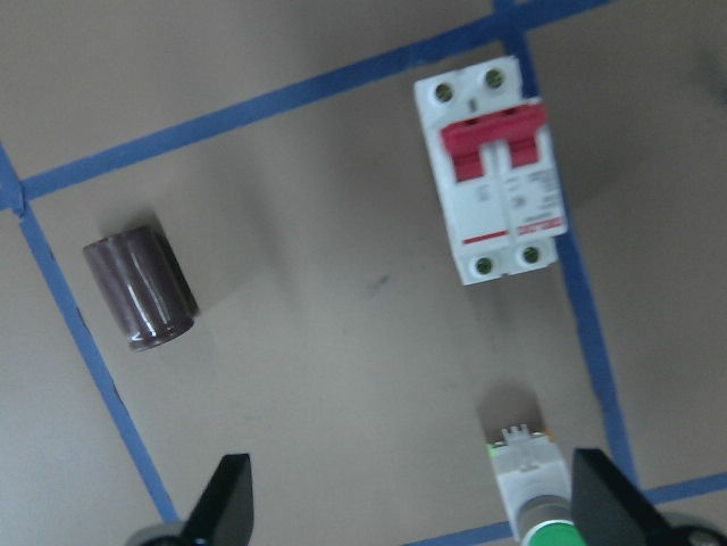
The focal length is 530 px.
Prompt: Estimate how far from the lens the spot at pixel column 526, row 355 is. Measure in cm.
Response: 24.9 centimeters

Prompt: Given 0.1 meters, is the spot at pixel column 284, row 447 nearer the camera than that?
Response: no

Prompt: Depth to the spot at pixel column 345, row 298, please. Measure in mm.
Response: 248 millimeters

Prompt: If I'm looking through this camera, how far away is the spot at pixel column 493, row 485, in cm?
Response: 26.6 centimeters

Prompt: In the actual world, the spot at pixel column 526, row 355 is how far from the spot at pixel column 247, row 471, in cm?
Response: 15.4 centimeters

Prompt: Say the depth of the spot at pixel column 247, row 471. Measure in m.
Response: 0.139 meters

